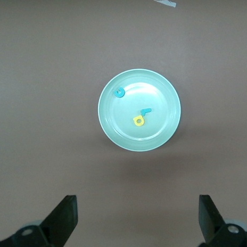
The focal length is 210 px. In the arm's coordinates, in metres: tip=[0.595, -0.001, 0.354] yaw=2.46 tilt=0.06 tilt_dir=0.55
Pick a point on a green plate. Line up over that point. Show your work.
Green plate: pixel (161, 97)
Going straight down, the gripper lands at: (150, 125)
Gap right in the image ≈ 0.028 m
Gap up in the image ≈ 0.068 m
Image right, in the arm's axes = (cos(yaw), sin(yaw)) = (cos(2.46), sin(2.46)) = (-0.777, 0.630)
Image up, in the arm's axes = (-sin(yaw), cos(yaw)) = (-0.630, -0.777)
Move = gap right × image right + gap up × image up = 0.028 × (-0.777, 0.630) + 0.068 × (-0.630, -0.777) = (-0.065, -0.035) m
Goal = tip + move = (0.595, -0.001) + (-0.065, -0.035) = (0.530, -0.036) m
Length of the move = √((-0.065)² + (-0.035)²) = 0.074 m
Already lined up (within 0.02 m)? 0.074 ≥ 0.02, so no
